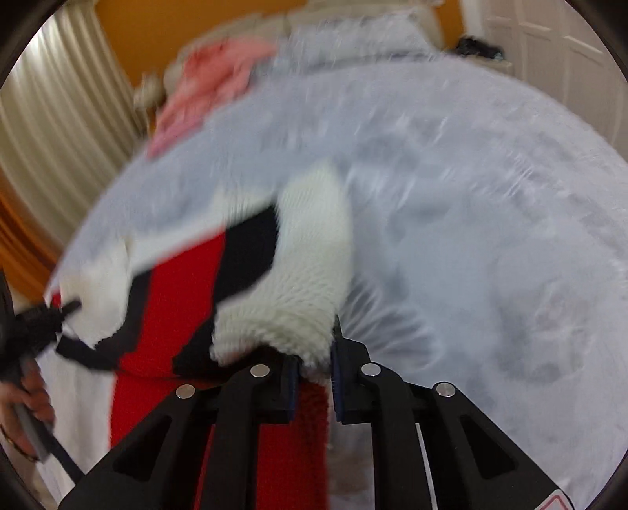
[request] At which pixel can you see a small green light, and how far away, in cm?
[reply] I don't see the small green light anywhere in the frame.
